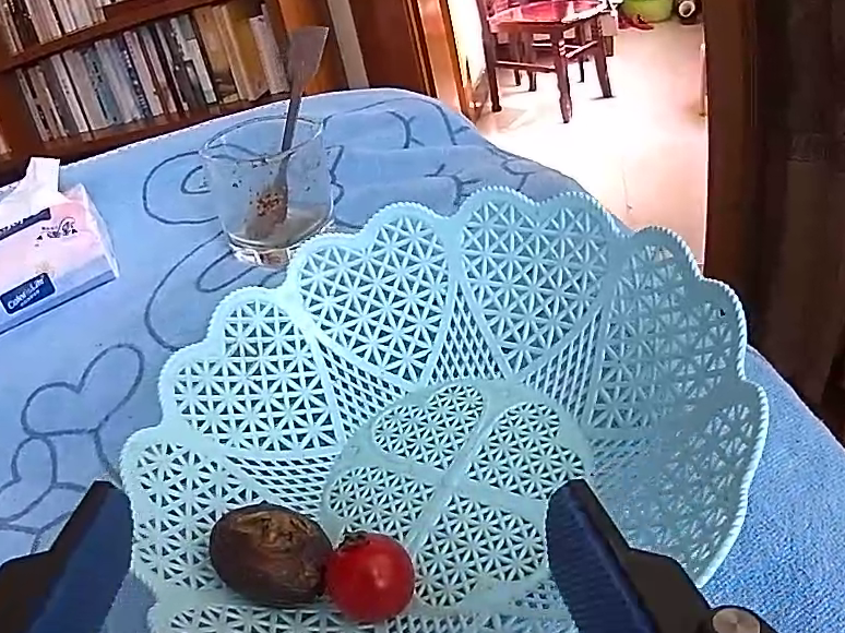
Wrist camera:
If this photo were cropped to just its right half, would most of the dark fruit at 264,550 survive the crop? Answer: No
For someone standing in front of the camera and facing it, is the dark fruit at 264,550 to their left or right? Answer: Right
